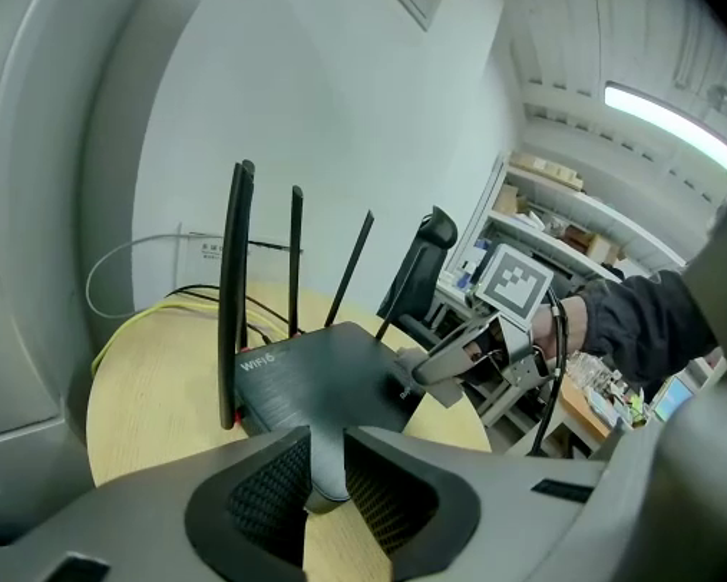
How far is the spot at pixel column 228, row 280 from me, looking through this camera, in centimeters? The spot at pixel column 228, row 280 lies at roughly 11.3 centimeters from the camera.
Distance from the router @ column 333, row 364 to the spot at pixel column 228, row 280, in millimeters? The spot at pixel column 228, row 280 and the router @ column 333, row 364 sit about 181 millimeters from each other.
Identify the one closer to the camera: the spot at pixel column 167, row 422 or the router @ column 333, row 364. In the depth comparison of the spot at pixel column 167, row 422 and the router @ column 333, row 364, the closer one is the spot at pixel column 167, row 422.
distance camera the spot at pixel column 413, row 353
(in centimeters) The spot at pixel column 413, row 353 lies at roughly 28.6 centimeters from the camera.
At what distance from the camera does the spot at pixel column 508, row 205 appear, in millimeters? The distance from the camera to the spot at pixel column 508, row 205 is 1759 millimeters.
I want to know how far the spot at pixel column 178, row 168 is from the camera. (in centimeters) Relative to the camera, the spot at pixel column 178, row 168 sits at a depth of 29.6 centimeters.
